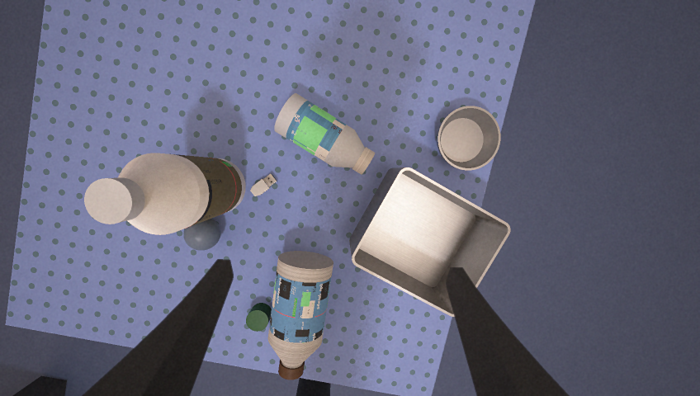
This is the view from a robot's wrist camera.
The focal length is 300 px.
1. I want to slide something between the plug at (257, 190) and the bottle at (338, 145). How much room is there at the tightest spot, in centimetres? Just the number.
4.9
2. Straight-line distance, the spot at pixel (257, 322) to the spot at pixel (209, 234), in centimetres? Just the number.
12.3
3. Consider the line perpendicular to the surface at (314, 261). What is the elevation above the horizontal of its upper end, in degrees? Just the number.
0
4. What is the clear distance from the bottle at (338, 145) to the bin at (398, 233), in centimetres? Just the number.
2.7
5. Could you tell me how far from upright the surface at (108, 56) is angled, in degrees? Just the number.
90
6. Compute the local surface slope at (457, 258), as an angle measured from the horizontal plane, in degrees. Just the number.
88
